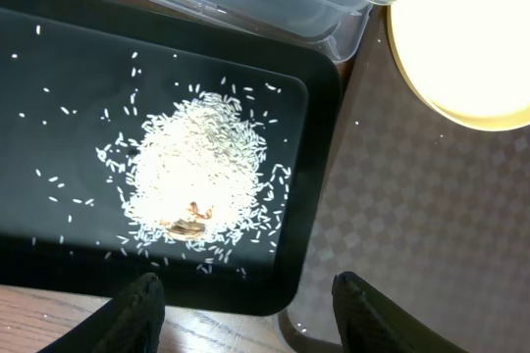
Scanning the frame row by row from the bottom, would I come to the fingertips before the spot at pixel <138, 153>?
Yes.
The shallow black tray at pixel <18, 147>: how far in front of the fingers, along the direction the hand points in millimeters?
141 mm.
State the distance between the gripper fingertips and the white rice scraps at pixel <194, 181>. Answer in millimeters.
156 mm.
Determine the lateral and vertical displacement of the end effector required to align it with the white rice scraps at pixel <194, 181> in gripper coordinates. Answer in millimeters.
Left by 39 mm, then down by 38 mm.
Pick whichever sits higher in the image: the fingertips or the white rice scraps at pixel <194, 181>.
The white rice scraps at pixel <194, 181>.
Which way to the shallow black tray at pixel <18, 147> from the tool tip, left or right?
Left.
